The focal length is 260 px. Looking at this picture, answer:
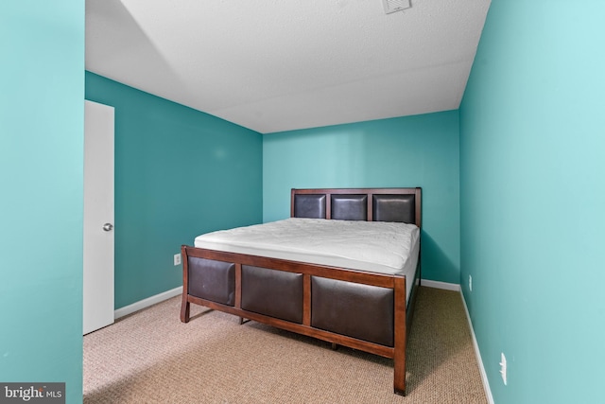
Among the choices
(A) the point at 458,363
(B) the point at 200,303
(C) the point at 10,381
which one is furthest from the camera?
(B) the point at 200,303

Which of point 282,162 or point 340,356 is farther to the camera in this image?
point 282,162

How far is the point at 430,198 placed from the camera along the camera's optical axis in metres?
3.38

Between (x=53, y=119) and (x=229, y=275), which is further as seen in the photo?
(x=229, y=275)

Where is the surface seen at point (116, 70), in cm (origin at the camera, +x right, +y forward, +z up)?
(-164, 228, 116)

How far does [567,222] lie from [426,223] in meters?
2.91

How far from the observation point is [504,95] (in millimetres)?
1208

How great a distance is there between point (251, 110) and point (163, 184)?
4.66 feet

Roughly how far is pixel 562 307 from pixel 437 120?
3149 millimetres

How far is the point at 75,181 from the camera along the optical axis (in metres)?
1.25

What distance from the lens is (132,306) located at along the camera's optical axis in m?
2.61

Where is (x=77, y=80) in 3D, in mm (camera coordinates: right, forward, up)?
(-1083, 1243, 584)

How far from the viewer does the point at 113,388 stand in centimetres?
157

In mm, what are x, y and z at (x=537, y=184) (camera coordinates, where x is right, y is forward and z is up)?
(771, 846, 56)

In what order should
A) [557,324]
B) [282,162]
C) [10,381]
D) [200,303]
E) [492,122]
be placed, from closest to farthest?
1. [557,324]
2. [10,381]
3. [492,122]
4. [200,303]
5. [282,162]

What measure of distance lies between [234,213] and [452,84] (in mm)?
3194

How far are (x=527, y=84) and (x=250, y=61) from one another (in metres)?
1.87

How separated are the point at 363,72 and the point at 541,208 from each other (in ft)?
6.21

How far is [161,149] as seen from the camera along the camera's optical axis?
2.90 meters

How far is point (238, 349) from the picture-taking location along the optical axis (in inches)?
76.7

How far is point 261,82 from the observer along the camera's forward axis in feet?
8.29

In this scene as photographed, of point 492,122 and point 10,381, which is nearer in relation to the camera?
point 10,381

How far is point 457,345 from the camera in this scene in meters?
1.99
